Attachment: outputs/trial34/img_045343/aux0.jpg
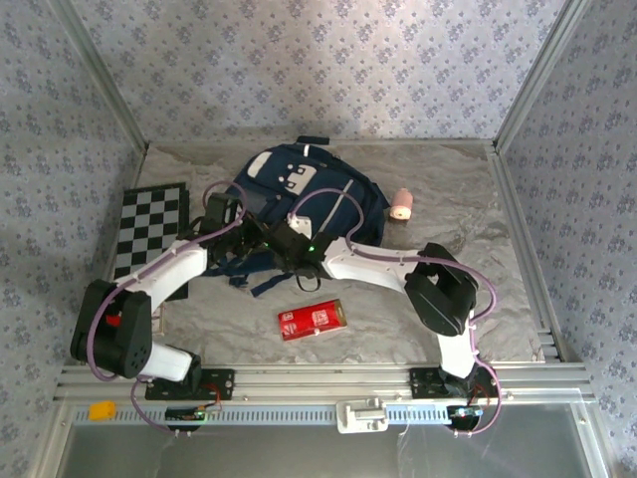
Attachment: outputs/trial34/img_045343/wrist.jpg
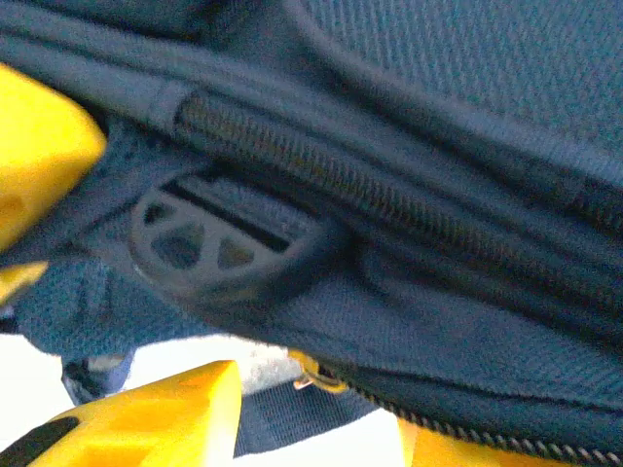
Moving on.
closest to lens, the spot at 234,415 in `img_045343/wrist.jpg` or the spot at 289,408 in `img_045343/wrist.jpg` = the spot at 234,415 in `img_045343/wrist.jpg`
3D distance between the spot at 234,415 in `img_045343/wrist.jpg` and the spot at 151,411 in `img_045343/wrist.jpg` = 0.9 inches
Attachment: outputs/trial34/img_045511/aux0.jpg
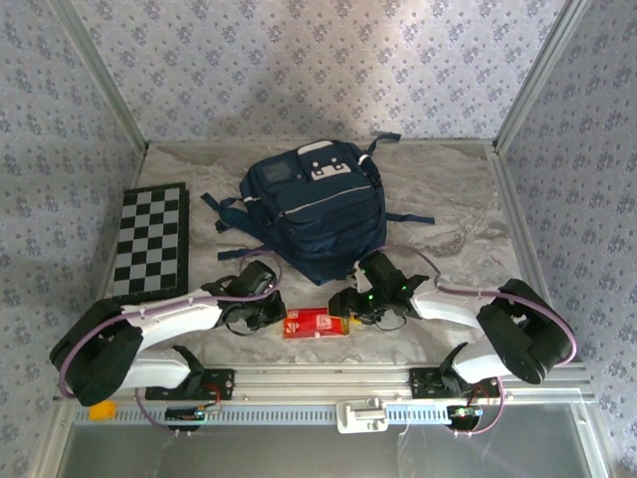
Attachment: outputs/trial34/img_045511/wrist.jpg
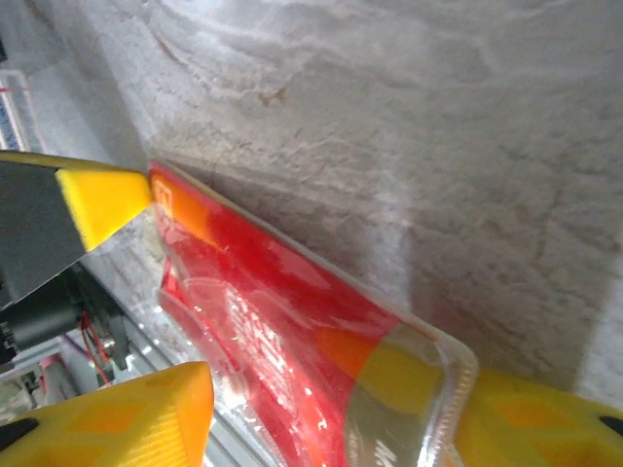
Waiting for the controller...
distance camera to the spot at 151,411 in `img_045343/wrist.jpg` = 2.8 inches
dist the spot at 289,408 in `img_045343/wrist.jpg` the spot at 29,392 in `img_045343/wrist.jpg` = 6.2 inches
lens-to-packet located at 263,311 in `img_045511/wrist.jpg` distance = 4.3 inches
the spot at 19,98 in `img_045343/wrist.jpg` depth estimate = 2.6 inches
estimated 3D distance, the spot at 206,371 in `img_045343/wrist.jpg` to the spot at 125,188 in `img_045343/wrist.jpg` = 1.7 inches
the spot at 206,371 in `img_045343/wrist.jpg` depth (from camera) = 3.3 inches
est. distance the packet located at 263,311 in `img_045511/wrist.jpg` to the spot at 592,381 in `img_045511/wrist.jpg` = 3.0 inches
